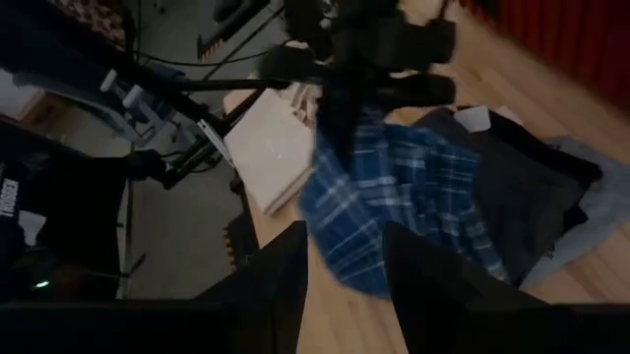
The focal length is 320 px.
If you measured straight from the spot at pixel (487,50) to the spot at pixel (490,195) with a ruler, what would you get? That's roughly 33.8 cm.
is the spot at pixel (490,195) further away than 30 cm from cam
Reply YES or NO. YES
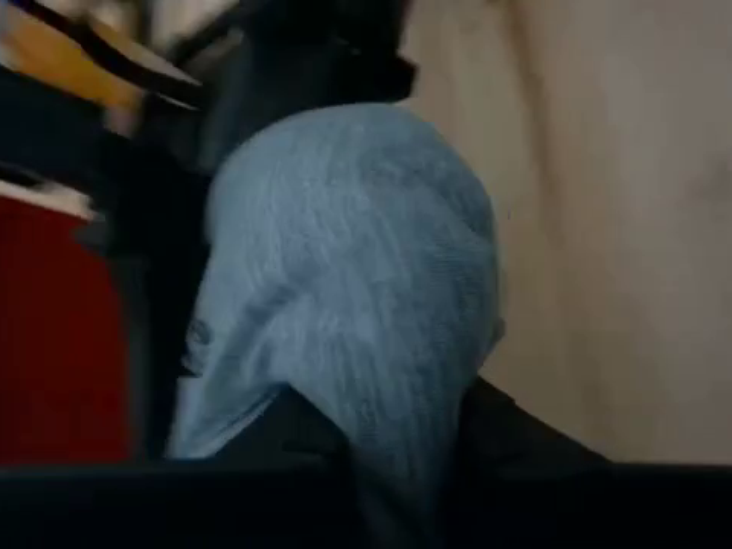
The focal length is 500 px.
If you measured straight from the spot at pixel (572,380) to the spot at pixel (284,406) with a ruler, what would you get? That's roughly 25.7 cm.
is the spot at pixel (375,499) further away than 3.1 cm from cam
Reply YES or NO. YES
